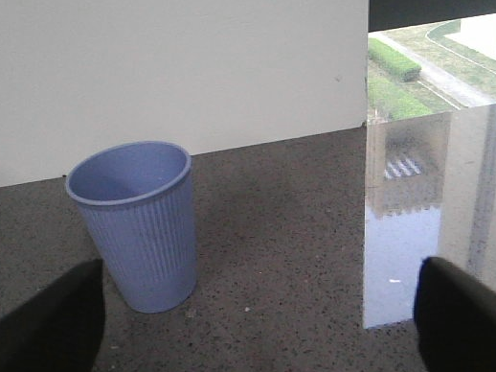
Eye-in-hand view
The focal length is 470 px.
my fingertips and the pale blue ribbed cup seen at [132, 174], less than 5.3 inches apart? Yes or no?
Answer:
No.
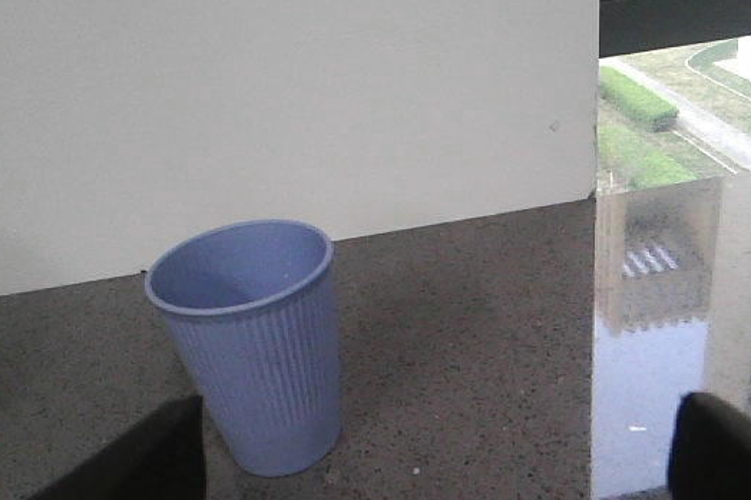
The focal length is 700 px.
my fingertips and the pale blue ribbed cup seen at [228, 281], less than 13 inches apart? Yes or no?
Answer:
Yes.
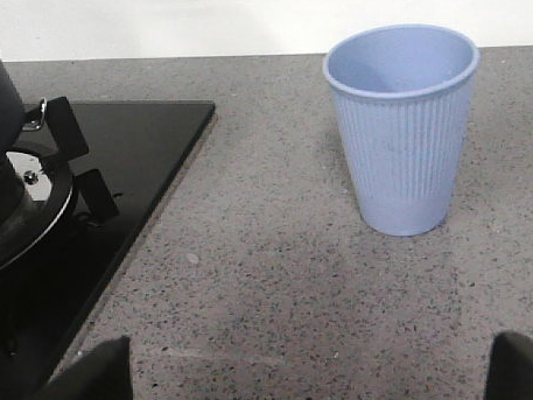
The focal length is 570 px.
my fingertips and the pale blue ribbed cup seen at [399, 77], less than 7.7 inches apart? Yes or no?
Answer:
No.
